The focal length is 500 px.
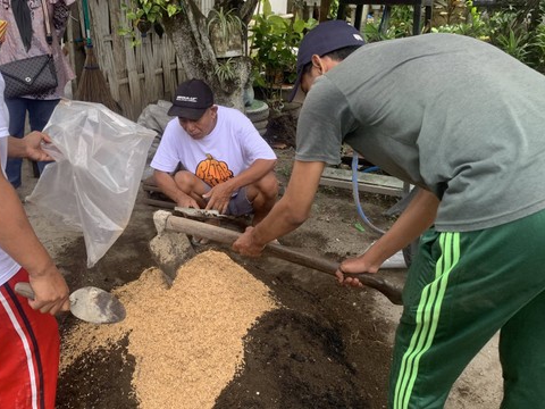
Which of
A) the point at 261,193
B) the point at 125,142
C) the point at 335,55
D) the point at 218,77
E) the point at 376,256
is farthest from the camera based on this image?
the point at 218,77

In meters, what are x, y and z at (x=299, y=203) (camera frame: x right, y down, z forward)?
(0.09, 0.00, 1.69)

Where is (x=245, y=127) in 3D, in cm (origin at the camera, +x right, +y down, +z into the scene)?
(-17, -47, 305)

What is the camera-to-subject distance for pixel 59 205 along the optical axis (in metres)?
2.38

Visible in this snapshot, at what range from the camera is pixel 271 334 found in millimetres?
2199

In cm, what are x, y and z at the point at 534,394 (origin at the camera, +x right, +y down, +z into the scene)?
(80, 58, 159)

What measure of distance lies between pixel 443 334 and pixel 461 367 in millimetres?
145

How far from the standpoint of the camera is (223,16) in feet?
13.4

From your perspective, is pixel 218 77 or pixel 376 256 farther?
pixel 218 77

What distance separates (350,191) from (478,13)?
518 centimetres

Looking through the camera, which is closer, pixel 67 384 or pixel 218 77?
pixel 67 384

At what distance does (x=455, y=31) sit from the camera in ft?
22.0

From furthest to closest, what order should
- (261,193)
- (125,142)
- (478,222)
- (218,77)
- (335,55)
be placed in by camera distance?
(218,77) > (261,193) > (125,142) > (335,55) > (478,222)

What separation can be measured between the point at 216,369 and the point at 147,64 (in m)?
3.94

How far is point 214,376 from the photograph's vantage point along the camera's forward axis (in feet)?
6.51

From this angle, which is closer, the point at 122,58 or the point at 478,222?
the point at 478,222

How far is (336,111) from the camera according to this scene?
148 centimetres

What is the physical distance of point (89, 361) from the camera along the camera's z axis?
2118mm

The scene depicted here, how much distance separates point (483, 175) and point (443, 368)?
554 mm

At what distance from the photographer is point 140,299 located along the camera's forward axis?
2.37 meters

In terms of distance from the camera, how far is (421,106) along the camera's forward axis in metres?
1.34

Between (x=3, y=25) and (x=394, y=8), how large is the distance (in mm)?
7206

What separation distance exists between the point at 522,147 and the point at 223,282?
60.0 inches
